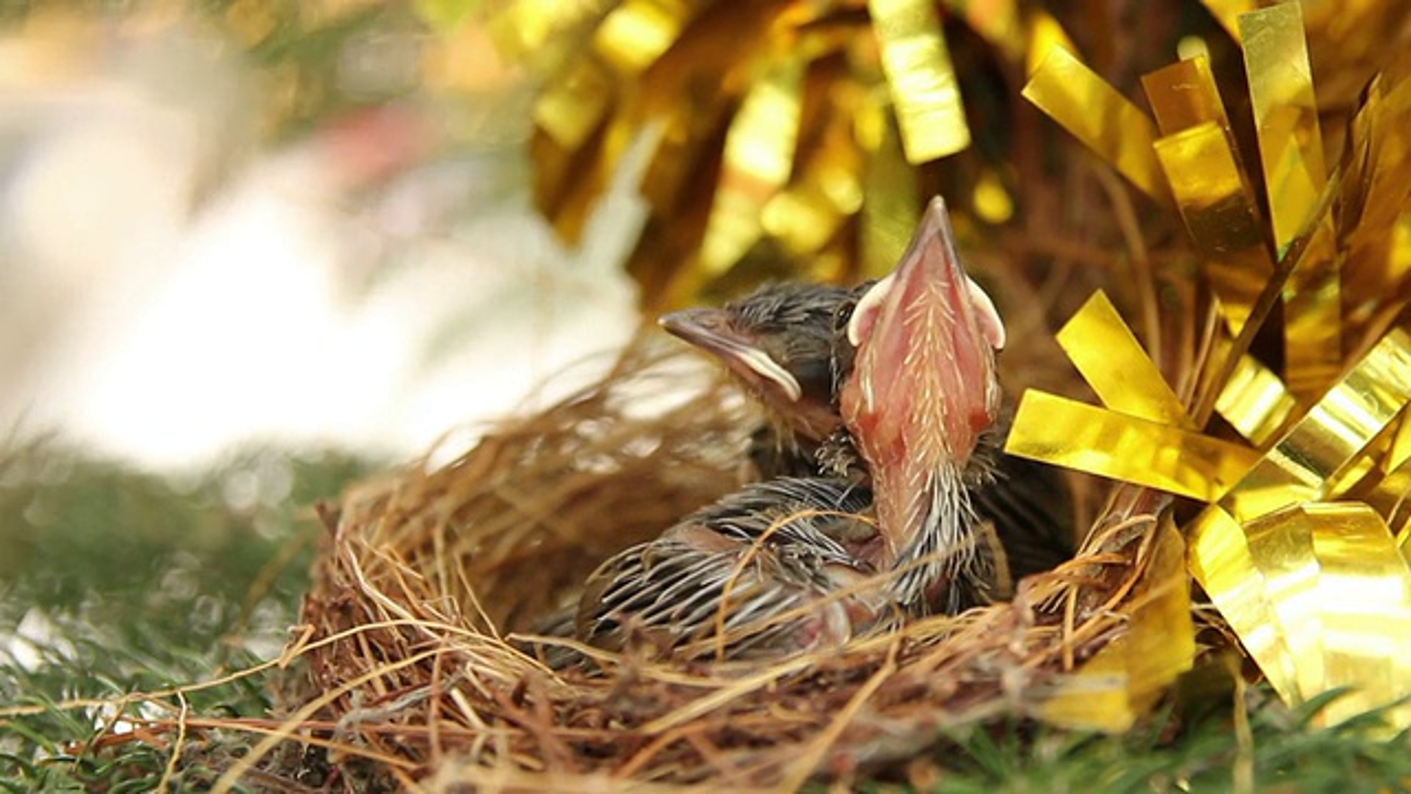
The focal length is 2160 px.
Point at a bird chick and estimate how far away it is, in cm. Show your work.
Pixel: (927, 415)
Endpoints: (927, 609), (931, 204)
Size in pixels = √((931 − 927)² + (609 − 204)²) = 405 px
Actual size ≈ 4.7 cm
Depth = focal length × actual size ÷ size in pixels = 2160 × 4.7 ÷ 405 = 25.1 cm
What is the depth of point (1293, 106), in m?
0.25
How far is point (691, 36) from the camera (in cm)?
30.5
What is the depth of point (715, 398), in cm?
33.3
